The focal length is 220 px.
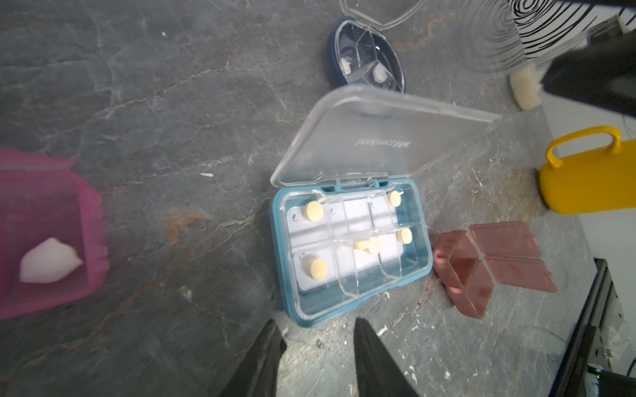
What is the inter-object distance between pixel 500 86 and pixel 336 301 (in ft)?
1.357

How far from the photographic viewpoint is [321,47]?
168 millimetres

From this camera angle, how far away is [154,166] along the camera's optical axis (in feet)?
0.335

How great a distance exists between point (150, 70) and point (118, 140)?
3.7 centimetres

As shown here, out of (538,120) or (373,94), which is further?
(538,120)

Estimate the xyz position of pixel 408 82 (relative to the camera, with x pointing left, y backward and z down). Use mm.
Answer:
(-91, -218, -109)

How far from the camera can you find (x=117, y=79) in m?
0.101

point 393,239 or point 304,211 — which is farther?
point 393,239

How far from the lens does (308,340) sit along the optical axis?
0.406 ft

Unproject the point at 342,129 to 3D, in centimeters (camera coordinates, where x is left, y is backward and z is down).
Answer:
(-1.0, -8.1, -2.5)

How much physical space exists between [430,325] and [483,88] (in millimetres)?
308

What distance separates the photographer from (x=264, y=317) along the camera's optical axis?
4.51 inches

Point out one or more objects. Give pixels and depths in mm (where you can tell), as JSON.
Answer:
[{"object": "yellow mug", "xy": [585, 172]}, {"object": "blue-grey rectangular pillbox", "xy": [351, 247], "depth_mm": 141}, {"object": "pink pillbox", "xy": [45, 234]}, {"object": "small brown pillbox", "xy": [492, 264], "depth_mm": 184}]

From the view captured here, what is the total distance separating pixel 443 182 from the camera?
0.217m

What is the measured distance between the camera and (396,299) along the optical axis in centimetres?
16.1

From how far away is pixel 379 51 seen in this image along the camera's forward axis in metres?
0.182

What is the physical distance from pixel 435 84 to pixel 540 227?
263 millimetres

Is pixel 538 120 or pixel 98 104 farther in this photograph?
pixel 538 120
